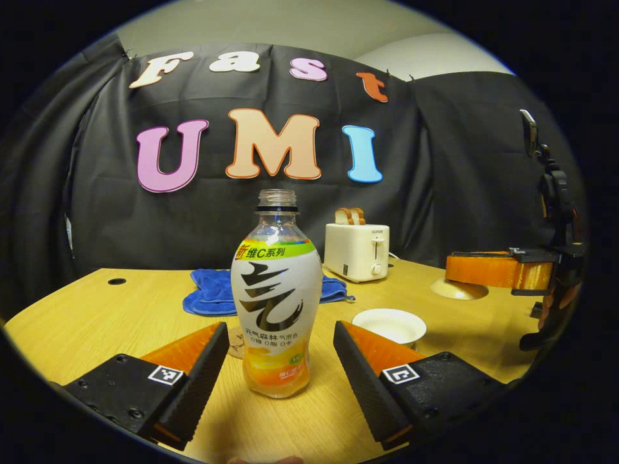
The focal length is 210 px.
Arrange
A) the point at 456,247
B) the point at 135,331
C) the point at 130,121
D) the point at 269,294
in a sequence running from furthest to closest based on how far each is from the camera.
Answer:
the point at 456,247 → the point at 130,121 → the point at 135,331 → the point at 269,294

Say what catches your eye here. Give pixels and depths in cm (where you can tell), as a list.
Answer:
- teacup lid (459, 290)
- round coaster (236, 341): 21.4 cm
- uncapped water bottle (276, 303)
- wooden table (95, 316)
- white teacup (389, 324)

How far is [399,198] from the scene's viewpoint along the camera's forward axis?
865mm

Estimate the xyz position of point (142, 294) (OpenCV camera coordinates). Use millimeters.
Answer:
(-352, 154, 314)

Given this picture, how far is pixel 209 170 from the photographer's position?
612 millimetres

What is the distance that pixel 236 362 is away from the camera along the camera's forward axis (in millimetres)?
180

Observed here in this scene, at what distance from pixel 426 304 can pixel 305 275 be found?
37.7 centimetres

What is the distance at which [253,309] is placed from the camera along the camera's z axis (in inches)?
4.43

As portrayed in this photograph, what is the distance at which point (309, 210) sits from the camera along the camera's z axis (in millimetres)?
790

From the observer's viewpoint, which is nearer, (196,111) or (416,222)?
(196,111)

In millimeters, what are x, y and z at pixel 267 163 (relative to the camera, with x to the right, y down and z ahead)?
(-143, -277, 681)

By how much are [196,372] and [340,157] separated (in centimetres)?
89.2

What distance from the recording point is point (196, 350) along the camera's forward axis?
8.6 cm

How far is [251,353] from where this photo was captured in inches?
5.00

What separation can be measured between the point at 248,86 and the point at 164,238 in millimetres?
777

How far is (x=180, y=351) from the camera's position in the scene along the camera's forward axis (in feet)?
0.262

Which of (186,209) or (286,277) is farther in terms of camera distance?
(186,209)

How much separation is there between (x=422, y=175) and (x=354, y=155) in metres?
0.341
